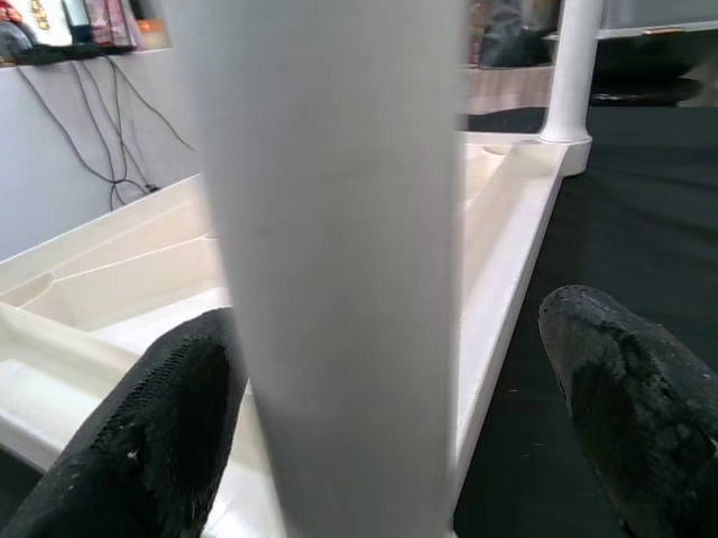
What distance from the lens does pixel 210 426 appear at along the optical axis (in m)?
0.073

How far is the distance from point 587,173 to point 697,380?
1.547 feet

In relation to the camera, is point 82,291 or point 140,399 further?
point 82,291

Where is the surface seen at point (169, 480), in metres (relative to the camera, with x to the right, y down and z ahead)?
(-0.027, 0.030, 0.065)

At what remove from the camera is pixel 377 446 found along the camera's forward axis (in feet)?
0.242

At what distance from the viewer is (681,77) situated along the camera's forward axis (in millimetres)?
942

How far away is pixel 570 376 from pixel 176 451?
0.067 meters

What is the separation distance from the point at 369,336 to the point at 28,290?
0.930 ft

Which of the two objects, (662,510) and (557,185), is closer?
(662,510)

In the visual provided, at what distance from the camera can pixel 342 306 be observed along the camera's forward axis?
0.065 m

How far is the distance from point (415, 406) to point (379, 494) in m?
0.018

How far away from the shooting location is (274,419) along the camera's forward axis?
0.256 ft

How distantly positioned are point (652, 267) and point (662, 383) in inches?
11.24

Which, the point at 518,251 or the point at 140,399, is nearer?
the point at 140,399

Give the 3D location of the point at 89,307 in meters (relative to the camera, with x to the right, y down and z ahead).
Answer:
(-0.166, 0.026, 0.280)

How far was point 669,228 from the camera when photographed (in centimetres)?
35.4

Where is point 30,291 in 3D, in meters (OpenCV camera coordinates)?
(-0.194, 0.015, 0.271)

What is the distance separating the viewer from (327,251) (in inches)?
2.46

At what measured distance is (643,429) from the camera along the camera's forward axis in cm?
6.6

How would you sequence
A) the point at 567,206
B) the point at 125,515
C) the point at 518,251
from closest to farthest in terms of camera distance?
1. the point at 125,515
2. the point at 518,251
3. the point at 567,206

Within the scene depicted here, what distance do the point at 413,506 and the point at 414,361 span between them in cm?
3.1

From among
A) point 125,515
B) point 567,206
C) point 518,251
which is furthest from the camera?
point 567,206

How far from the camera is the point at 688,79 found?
937 millimetres
